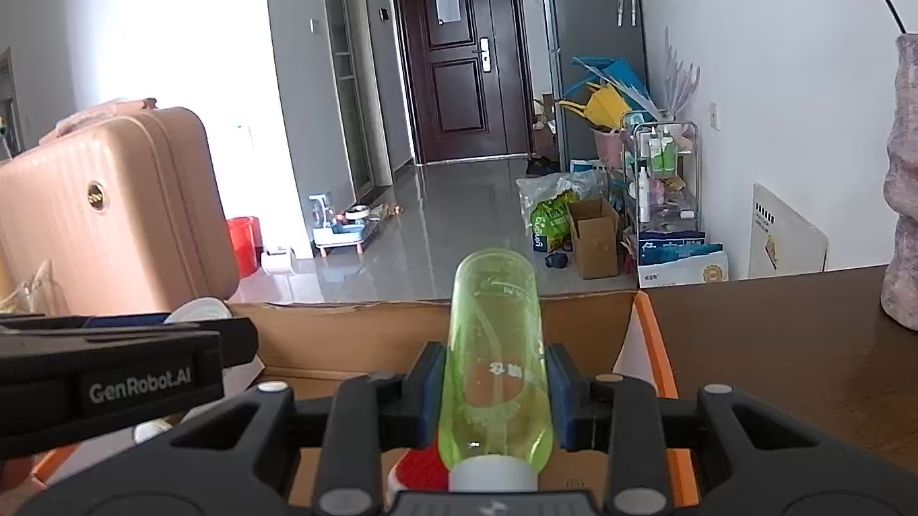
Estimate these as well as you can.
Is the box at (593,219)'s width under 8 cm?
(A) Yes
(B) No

B

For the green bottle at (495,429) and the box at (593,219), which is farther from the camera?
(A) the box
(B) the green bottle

A

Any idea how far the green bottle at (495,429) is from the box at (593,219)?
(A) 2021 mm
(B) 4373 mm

A

